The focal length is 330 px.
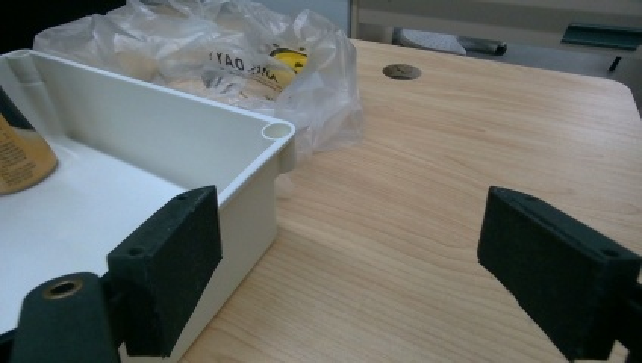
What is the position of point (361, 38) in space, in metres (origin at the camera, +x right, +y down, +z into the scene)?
(0.190, -0.666, 1.531)

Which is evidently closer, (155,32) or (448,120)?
(448,120)

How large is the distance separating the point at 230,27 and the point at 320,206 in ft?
0.945

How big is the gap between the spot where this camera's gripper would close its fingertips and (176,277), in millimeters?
59

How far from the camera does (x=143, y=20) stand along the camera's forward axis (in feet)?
1.150

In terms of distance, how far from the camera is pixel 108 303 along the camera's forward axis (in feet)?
0.195

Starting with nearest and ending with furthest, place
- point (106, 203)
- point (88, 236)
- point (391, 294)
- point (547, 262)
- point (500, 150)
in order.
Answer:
point (547, 262)
point (391, 294)
point (88, 236)
point (106, 203)
point (500, 150)

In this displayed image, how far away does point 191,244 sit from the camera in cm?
7.9

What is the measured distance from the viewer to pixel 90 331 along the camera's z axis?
1.91 inches

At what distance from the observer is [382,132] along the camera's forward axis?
322mm

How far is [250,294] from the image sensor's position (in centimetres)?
19.8

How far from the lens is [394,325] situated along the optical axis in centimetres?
18.2

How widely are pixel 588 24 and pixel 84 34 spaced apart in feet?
4.581

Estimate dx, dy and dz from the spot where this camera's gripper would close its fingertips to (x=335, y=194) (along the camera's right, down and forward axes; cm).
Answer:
(0.3, 0.4, 14.8)

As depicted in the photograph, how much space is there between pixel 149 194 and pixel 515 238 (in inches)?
10.14

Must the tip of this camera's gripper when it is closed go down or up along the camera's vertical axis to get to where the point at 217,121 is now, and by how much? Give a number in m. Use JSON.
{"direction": "up", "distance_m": 0.044}

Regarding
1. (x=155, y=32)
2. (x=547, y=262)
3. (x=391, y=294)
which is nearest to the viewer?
(x=547, y=262)

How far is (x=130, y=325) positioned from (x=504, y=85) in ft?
1.422

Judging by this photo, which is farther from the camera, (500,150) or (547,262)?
(500,150)

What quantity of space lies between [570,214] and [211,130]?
0.854 feet

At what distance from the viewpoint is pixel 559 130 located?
0.315 metres

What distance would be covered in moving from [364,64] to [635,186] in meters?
0.309

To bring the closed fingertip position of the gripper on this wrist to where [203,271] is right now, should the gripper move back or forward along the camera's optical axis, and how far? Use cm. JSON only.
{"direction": "back", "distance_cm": 2.6}

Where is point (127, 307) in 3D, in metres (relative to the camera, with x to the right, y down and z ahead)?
(-0.038, 0.025, 0.064)

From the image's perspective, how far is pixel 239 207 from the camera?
0.161 meters

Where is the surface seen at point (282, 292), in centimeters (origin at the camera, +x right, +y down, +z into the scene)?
(-2.3, 6.7, 19.8)

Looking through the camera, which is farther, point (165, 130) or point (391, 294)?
point (165, 130)
